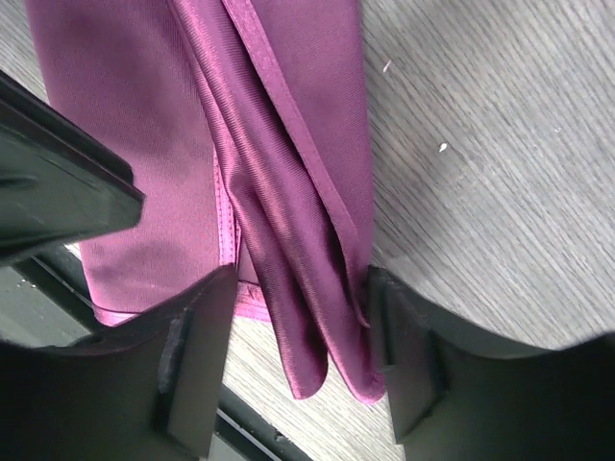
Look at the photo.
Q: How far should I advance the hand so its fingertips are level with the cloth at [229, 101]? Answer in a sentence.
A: Along where the gripper points, the separation between its tips and the cloth is 19 millimetres.
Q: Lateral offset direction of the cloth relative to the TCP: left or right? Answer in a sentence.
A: Relative to the gripper, the cloth is on the left.
